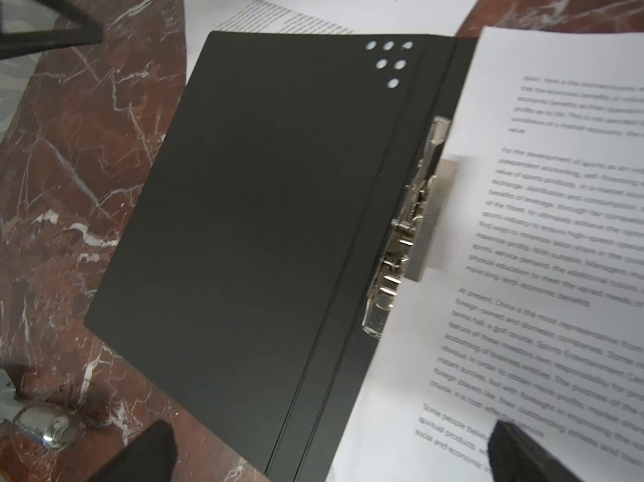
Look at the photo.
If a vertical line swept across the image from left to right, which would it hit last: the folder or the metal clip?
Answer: the metal clip
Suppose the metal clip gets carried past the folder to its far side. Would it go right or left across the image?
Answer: left
